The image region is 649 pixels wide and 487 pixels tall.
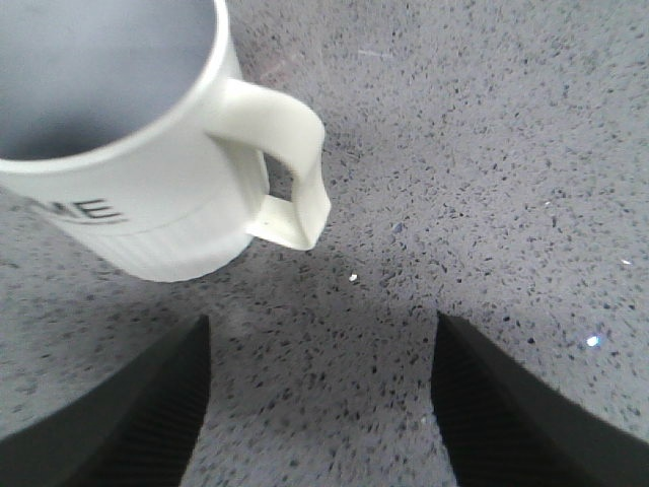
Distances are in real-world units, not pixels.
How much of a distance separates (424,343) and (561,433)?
4.76 inches

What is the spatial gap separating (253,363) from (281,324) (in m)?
0.02

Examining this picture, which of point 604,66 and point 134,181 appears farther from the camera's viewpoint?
point 604,66

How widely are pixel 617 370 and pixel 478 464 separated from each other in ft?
0.39

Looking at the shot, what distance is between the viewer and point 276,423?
7.10 inches

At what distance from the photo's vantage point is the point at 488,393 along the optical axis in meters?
0.09

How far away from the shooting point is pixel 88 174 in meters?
0.12

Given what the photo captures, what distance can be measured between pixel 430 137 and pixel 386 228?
0.164ft

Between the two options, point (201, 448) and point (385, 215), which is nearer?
point (201, 448)

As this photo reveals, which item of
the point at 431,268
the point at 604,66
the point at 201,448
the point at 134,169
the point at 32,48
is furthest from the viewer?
the point at 604,66

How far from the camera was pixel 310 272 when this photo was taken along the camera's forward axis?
0.20 m

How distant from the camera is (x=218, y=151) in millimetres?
143

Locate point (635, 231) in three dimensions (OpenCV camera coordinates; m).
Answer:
(0.126, 0.000, 0.203)

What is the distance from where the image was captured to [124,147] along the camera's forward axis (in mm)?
119

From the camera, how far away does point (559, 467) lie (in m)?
0.06

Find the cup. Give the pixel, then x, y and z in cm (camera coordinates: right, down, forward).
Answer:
(132, 153), at (-4.5, -1.9, 12.0)

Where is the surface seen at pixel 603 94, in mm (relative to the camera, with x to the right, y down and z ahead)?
(129, -63, 230)

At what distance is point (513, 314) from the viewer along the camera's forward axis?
0.19 metres
